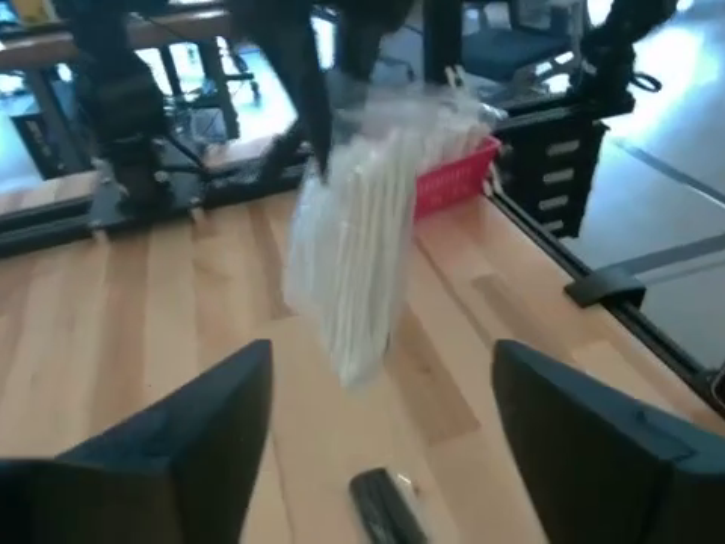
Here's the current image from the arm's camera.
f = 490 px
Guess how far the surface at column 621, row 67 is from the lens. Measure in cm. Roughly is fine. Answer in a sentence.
The z-distance from the camera to the surface at column 621, row 67 is 62 cm.

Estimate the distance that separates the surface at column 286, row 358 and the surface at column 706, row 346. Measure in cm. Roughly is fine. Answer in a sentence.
Measured in 3D, the distance from the surface at column 286, row 358 to the surface at column 706, row 346 is 143 cm.

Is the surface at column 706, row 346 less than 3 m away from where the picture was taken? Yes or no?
yes

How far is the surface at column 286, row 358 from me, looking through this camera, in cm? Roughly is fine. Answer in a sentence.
From where the picture was taken, the surface at column 286, row 358 is about 38 cm away.

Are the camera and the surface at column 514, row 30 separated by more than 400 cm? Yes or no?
no

